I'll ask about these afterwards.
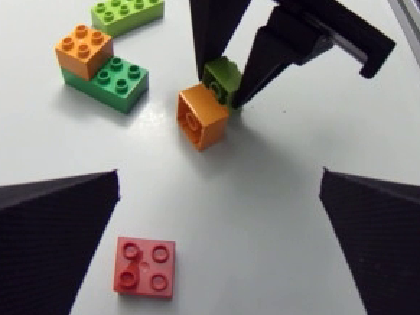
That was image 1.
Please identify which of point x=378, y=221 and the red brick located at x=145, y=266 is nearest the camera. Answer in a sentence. Of point x=378, y=221 and the red brick located at x=145, y=266, nearest the camera position is point x=378, y=221.
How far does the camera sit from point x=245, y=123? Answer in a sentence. From the viewpoint of this photo, point x=245, y=123 is 9.6 inches away.
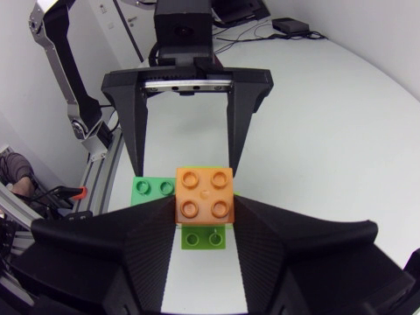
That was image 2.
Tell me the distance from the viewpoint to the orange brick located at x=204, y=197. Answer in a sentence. Relative to the camera, the orange brick located at x=204, y=197 sits at a depth of 4.3 inches.
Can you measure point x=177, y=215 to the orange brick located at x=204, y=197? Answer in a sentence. The distance from point x=177, y=215 to the orange brick located at x=204, y=197 is 0.7 inches.
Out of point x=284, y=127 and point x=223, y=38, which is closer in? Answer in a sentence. In the depth comparison of point x=284, y=127 and point x=223, y=38, the closer one is point x=284, y=127.
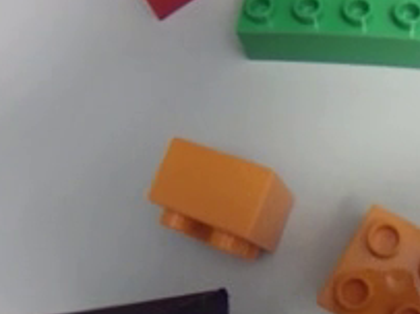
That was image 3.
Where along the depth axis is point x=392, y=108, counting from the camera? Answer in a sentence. Relative to the camera, point x=392, y=108 sits at a depth of 5.7 inches.
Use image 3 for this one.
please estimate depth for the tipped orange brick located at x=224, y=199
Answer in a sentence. The range from the camera to the tipped orange brick located at x=224, y=199 is 4.8 inches.
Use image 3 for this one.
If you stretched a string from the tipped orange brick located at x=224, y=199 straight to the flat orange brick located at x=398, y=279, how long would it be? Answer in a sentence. distance from the tipped orange brick located at x=224, y=199 to the flat orange brick located at x=398, y=279 is roughly 1.9 inches
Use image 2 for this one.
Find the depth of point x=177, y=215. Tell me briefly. Point x=177, y=215 sits 4.2 inches from the camera.
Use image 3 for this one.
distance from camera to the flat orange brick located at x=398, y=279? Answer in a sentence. The range from the camera to the flat orange brick located at x=398, y=279 is 4.4 inches.
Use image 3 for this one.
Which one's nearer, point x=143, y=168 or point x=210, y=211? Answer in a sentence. Comparing how far point x=143, y=168 and point x=210, y=211 are from the camera, the nearer is point x=210, y=211.
